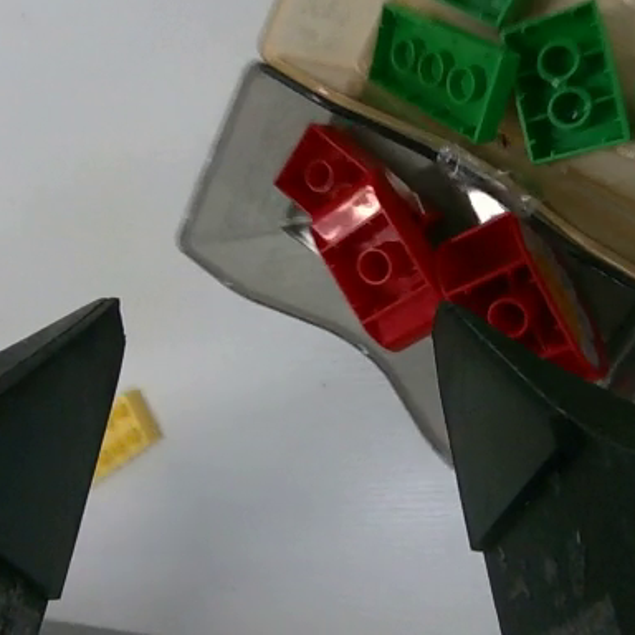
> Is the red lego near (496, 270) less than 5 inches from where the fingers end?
yes
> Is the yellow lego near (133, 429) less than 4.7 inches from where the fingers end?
no
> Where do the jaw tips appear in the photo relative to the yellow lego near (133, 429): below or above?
above
